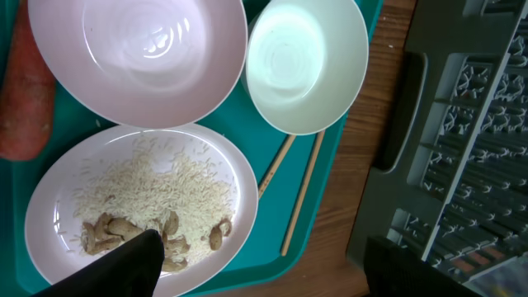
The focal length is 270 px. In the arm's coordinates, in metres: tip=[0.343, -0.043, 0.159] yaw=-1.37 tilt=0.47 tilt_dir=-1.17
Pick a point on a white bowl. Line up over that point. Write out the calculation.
White bowl: at (143, 56)
Where the gripper would land: (181, 128)
Offset right in the image ≈ -0.022 m
Offset up in the image ≈ 0.058 m
Image right, in the arm's axes = (cos(yaw), sin(yaw)) = (cos(-1.37), sin(-1.37)) = (0.199, -0.980)
Image up, in the arm's axes = (-sin(yaw), cos(yaw)) = (0.980, 0.199)
Move = offset right * image right + offset up * image up = -0.022 * (0.199, -0.980) + 0.058 * (0.980, 0.199) = (0.052, 0.033) m
Target = tip + move = (0.343, -0.043) + (0.052, 0.033) = (0.395, -0.010) m
Length of the move = sqrt(0.052^2 + 0.033^2) = 0.062 m
Lined up to begin with (within 0.02 m)? 0.062 >= 0.02, so no
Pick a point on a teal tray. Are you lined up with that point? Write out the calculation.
Teal tray: at (257, 265)
Where the gripper would land: (181, 128)
Offset right in the image ≈ 0.077 m
Offset up in the image ≈ -0.193 m
Image right, in the arm's axes = (cos(yaw), sin(yaw)) = (cos(-1.37), sin(-1.37)) = (0.199, -0.980)
Image up, in the arm's axes = (-sin(yaw), cos(yaw)) = (0.980, 0.199)
Move = offset right * image right + offset up * image up = 0.077 * (0.199, -0.980) + (-0.193) * (0.980, 0.199) = (-0.174, -0.114) m
Target = tip + move = (0.343, -0.043) + (-0.174, -0.114) = (0.169, -0.157) m
Length of the move = sqrt((-0.174)^2 + (-0.114)^2) = 0.208 m
Lined up (within 0.02 m)? 0.208 >= 0.02, so no
